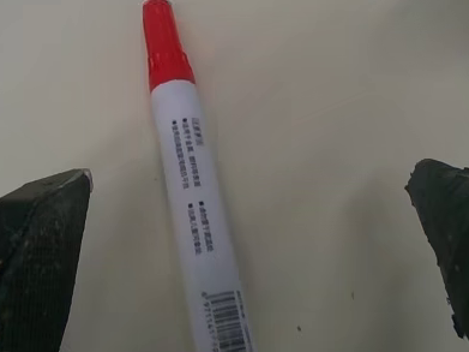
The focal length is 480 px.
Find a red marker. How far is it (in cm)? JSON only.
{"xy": [192, 200], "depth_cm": 12.2}
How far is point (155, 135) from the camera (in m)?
0.144
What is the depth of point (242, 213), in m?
0.132
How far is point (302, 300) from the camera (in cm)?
12.1
